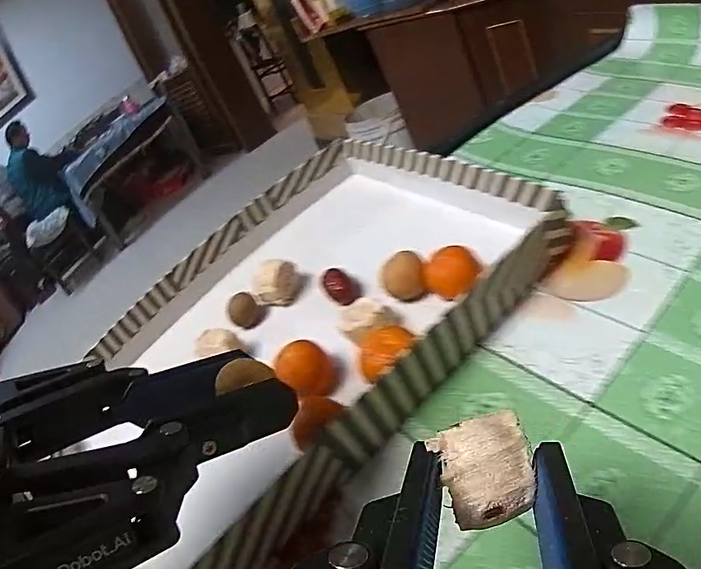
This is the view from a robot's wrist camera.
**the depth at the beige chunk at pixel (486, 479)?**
10 cm

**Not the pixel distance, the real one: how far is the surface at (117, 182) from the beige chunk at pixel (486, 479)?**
406 cm

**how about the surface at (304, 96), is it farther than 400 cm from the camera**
no

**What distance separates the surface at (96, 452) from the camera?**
13 cm

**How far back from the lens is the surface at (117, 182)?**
361 cm

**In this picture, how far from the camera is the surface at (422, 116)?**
169 cm

